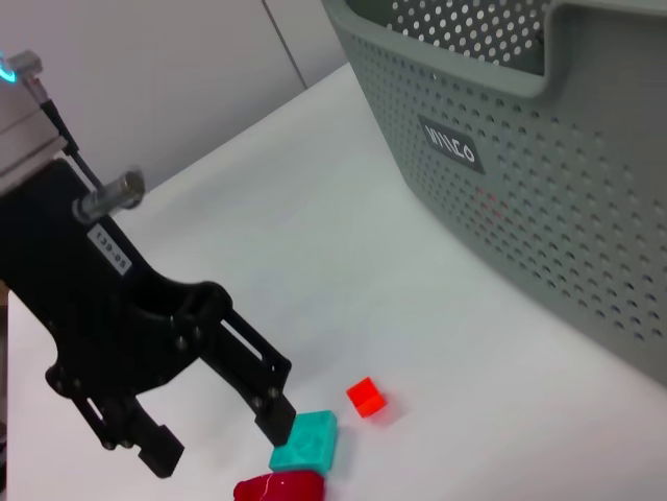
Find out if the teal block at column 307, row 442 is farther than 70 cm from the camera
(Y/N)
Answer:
N
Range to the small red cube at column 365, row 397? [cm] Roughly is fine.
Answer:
Around 34 cm
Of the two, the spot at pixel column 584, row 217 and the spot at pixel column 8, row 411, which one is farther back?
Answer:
The spot at pixel column 8, row 411
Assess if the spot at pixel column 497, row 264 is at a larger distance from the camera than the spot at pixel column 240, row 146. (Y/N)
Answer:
N
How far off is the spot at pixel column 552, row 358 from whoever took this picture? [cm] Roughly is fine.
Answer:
Around 32 cm
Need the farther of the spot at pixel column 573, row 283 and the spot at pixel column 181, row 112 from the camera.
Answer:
The spot at pixel column 181, row 112
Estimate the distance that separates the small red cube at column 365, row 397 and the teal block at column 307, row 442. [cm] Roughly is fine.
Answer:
Around 4 cm
